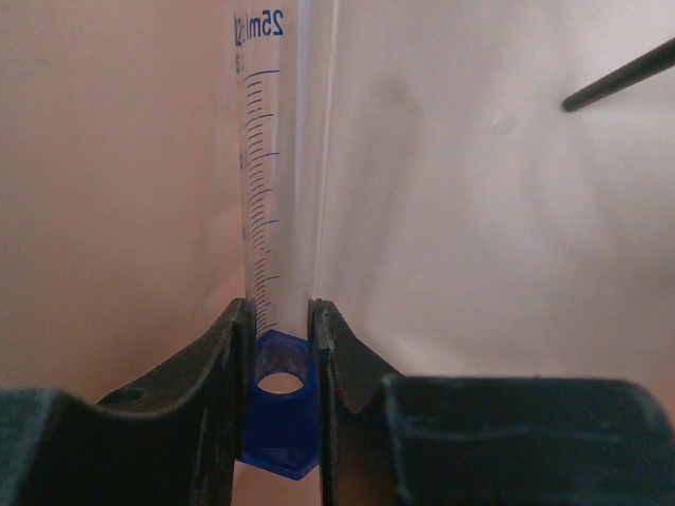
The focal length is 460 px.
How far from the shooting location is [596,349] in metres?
0.18

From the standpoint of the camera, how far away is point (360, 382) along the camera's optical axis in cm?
7.9

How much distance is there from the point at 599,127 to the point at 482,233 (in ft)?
0.17

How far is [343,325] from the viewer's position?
112 millimetres

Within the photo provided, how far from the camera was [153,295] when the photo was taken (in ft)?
0.68

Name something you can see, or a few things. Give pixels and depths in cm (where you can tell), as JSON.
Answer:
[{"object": "thin black rod", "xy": [651, 57], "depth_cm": 11.4}, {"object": "clear graduated cylinder", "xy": [276, 211]}]

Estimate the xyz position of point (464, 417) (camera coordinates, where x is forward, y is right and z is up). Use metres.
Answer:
(0.033, 0.009, -0.012)

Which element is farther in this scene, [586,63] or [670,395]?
[670,395]

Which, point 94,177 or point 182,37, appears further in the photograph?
point 94,177

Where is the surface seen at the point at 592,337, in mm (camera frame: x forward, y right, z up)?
(181, 97, -32)

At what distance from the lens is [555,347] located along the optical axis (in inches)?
7.28

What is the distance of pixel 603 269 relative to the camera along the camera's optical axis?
0.566 ft

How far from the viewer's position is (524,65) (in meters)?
0.15

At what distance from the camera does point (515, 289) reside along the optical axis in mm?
179

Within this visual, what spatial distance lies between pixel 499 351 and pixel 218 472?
0.13m

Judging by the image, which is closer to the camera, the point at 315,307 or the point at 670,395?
the point at 315,307

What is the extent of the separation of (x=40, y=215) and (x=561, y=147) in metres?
0.22

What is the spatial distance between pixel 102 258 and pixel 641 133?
0.719ft
